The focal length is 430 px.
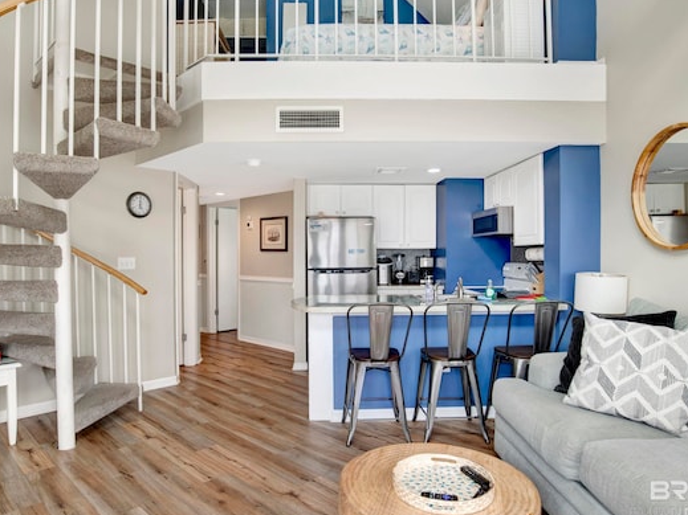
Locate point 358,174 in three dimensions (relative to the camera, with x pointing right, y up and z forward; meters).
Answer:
(0.14, 0.86, 4.43)

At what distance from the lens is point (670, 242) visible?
2.75 meters

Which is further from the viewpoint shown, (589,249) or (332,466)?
(589,249)

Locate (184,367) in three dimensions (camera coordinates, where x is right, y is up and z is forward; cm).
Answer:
(-178, -123, 469)

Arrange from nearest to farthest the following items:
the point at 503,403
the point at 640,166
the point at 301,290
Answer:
the point at 503,403 → the point at 640,166 → the point at 301,290

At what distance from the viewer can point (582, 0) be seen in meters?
3.36

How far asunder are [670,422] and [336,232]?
3320 mm

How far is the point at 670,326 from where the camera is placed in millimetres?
2323

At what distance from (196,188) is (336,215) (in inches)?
64.8

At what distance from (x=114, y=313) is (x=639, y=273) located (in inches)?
160

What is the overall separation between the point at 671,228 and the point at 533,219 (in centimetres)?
108

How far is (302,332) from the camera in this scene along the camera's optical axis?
15.6 feet

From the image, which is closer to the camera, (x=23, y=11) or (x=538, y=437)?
(x=538, y=437)

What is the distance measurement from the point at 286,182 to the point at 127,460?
3.17 meters

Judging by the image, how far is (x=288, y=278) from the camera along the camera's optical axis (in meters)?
5.52

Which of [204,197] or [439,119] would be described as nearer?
[439,119]

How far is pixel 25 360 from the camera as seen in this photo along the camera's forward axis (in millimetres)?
2795

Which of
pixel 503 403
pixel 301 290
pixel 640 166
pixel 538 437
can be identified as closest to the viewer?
pixel 538 437

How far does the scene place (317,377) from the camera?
10.7 ft

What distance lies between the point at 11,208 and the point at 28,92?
5.68ft

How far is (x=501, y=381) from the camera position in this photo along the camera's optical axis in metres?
2.66

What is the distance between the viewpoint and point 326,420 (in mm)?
3250

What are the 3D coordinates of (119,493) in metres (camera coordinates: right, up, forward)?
(-1.18, -1.24, 2.19)
